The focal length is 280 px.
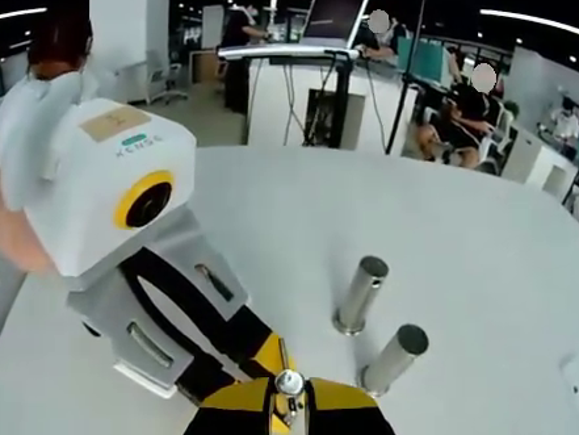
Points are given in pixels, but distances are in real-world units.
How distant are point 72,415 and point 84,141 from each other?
18.0 centimetres

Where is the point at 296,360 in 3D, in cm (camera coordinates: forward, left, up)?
(17.4, -0.5, -9.8)

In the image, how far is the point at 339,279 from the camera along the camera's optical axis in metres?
0.24

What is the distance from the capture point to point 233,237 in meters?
0.27

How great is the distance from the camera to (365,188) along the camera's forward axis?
382mm

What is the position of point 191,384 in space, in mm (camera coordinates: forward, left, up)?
(104, 44, -74)

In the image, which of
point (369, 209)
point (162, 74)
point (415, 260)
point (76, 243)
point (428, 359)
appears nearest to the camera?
point (76, 243)

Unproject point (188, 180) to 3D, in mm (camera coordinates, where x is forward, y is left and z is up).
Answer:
(112, 42, 16)

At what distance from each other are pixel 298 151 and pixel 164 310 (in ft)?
1.12

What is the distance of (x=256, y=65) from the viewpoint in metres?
1.67

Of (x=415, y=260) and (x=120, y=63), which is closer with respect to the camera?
(x=415, y=260)

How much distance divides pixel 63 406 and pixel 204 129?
2.77 metres

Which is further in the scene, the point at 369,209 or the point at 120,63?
the point at 120,63

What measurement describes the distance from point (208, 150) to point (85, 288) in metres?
0.37

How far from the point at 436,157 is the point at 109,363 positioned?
2.21 m

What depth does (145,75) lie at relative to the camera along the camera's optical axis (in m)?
3.01

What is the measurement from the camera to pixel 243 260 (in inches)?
9.72

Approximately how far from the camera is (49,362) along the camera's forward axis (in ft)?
0.44

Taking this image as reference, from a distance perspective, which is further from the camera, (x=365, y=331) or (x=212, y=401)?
(x=365, y=331)

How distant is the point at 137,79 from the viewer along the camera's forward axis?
302.3cm

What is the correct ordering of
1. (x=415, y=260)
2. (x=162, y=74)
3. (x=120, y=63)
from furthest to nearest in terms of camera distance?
(x=162, y=74)
(x=120, y=63)
(x=415, y=260)

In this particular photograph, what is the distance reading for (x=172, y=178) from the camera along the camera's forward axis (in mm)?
96
